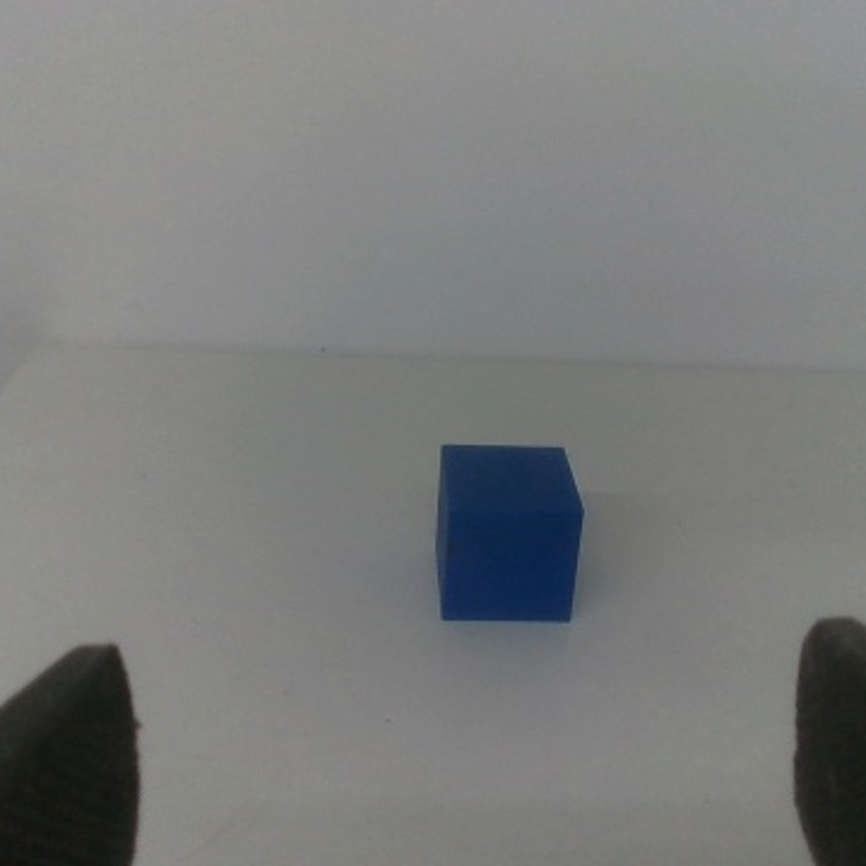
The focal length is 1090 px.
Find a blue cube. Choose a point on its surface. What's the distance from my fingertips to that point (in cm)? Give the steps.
Where the fingertips would meet: pixel (476, 716), depth: about 11.9 cm
Blue cube: pixel (513, 508), depth: about 38.8 cm
Ahead = object depth - fingertip depth = 38.8 - 11.9 = 26.9 cm
Right of the fingertips: about 2.2 cm
Down from the fingertips: about -0.4 cm
Straight-line distance = sqrt(ahead^2 + right^2 + down^2) = sqrt(26.9^2 + 2.2^2 + (-0.4)^2) = 27.0 cm
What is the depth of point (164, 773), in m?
0.338
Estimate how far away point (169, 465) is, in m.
0.510
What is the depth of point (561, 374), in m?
0.627
